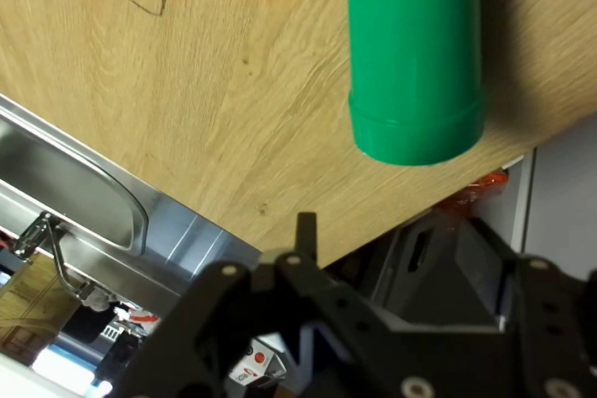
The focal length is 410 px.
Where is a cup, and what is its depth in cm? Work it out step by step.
Position in the image: (414, 83)
Endpoints: (351, 83), (481, 82)
Span in the image = √((481 − 351)² + (83 − 82)²) = 130 px
Real span ≈ 6.5 cm
Distance from the camera = focal length × real span ÷ span in the image = 410 × 6.5 ÷ 130 = 20.5 cm
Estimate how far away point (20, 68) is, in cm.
45.4
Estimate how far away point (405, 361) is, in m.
0.07
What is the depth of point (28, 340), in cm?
97.1
